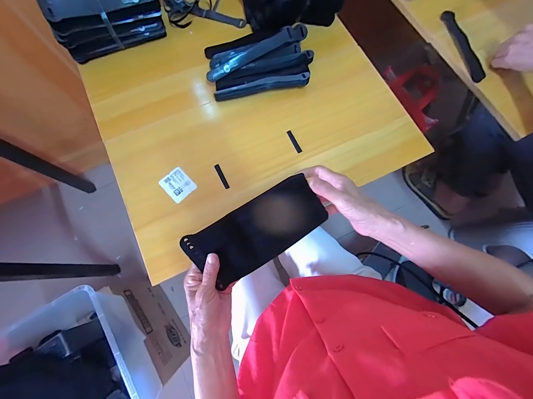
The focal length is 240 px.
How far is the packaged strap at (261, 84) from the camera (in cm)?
50.1
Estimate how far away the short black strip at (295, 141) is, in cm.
48.5
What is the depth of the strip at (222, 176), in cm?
46.2
